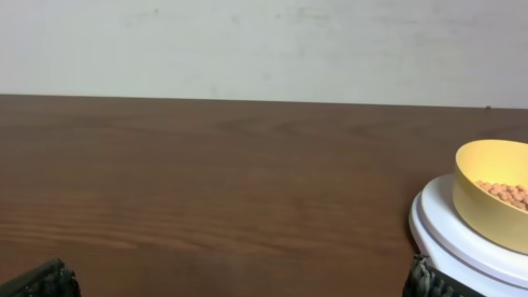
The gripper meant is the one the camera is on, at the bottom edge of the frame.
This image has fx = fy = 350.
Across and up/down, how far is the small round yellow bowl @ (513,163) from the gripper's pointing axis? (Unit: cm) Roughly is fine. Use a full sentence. The in-plane displacement from the gripper axis to the small round yellow bowl @ (513,163) amounts to 26 centimetres to the right and 7 centimetres down.
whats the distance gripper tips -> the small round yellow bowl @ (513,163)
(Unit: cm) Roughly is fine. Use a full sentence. The gap between the jaw tips and the small round yellow bowl @ (513,163) is about 35 centimetres.
